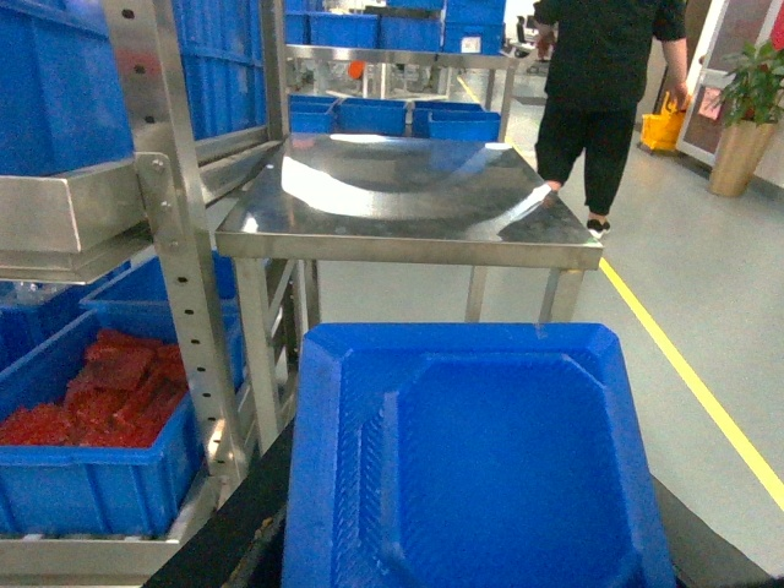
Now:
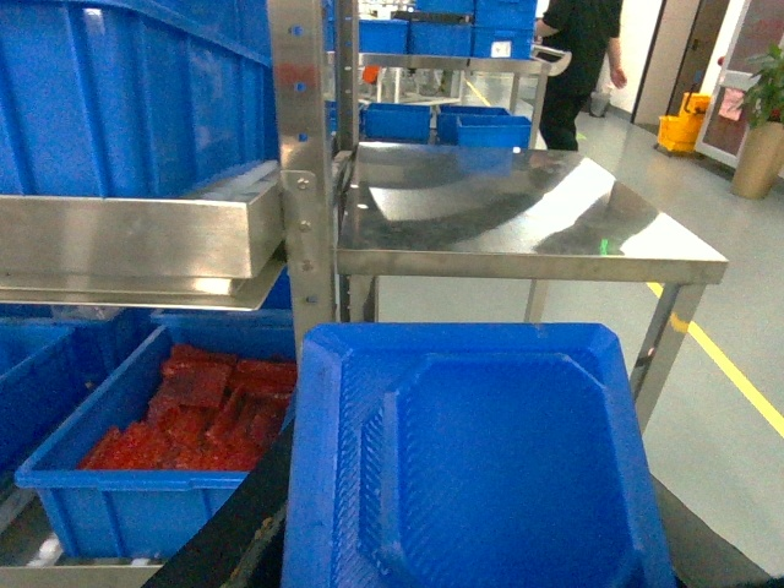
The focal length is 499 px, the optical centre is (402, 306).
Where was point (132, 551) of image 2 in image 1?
[26, 527]
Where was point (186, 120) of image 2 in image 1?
[35, 101]
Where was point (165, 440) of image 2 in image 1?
[72, 420]
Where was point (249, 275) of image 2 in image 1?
[79, 249]
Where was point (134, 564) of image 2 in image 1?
[25, 538]
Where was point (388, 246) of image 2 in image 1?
[271, 230]
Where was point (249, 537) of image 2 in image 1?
on the gripper
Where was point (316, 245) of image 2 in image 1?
[181, 226]
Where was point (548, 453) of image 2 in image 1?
on the gripper
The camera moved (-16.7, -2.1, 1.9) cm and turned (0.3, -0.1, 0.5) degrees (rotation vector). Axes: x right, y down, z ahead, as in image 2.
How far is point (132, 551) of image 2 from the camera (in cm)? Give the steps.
Match in image 1: (26, 527)
Lens distortion: small
Without the rotation = (26, 527) rotated by (-0.3, 0.1, -0.5) degrees = (28, 533)
Disparity in x = 28 - 132 = -104 px
Pixels from centre = 28 - 402 = -374 px
Depth = (focal length × move right - pixels from centre × move ahead) / disparity = (499 × (-16.7) - (-374) × 1.9) / (-104) = (-8333.3 - (-710.6)) / (-104) = -7622.7 / (-104) = 73.3 cm
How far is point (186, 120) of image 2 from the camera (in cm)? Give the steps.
Match in image 1: (35, 101)
Lens distortion: small
Without the rotation = (35, 101) rotated by (-0.3, 0.1, -0.5) degrees = (35, 107)
Disparity in x = 35 - 186 = -151 px
Pixels from centre = 35 - 402 = -367 px
Depth = (focal length × move right - pixels from centre × move ahead) / disparity = (499 × (-16.7) - (-367) × 1.9) / (-151) = (-8333.3 - (-697.3)) / (-151) = -7636 / (-151) = 50.6 cm
